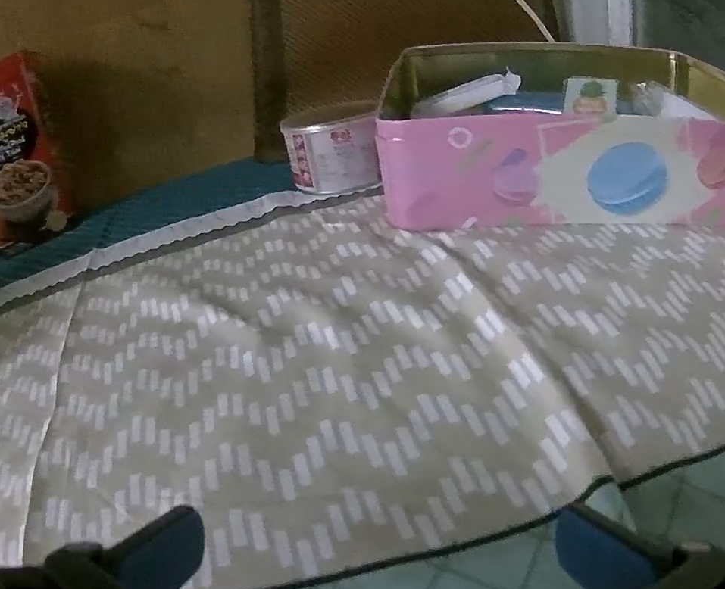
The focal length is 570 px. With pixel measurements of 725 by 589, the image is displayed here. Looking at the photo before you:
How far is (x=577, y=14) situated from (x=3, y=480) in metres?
0.772

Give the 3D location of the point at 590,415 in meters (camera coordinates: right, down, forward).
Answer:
(0.088, 0.045, 0.202)

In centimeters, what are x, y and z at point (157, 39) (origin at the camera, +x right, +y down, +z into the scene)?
(-21.8, -27.9, 53.8)

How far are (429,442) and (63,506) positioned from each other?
15.1 cm

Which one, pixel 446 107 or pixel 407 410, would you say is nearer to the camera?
pixel 407 410

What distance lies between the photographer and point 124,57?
535mm

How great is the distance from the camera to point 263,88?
59.7cm

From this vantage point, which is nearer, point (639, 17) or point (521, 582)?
point (521, 582)

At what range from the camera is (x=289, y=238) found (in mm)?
356

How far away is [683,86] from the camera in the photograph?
0.513 metres

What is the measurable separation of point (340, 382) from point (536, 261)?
12.5cm

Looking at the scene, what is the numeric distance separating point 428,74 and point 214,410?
1.478 ft

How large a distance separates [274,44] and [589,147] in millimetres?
404

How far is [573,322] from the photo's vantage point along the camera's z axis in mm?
249

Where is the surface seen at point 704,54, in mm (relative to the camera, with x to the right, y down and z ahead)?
(387, -297, 532)

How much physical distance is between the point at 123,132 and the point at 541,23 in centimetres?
48.0

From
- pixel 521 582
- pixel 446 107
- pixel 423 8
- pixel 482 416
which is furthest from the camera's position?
pixel 423 8

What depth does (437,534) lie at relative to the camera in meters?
0.169

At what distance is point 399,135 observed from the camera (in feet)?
1.027

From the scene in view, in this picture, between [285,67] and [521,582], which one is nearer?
[521,582]

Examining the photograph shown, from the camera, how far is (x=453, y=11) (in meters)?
0.590

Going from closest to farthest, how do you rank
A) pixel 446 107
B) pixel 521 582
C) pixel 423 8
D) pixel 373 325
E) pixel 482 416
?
pixel 521 582, pixel 482 416, pixel 373 325, pixel 446 107, pixel 423 8

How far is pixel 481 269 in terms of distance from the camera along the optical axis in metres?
0.291
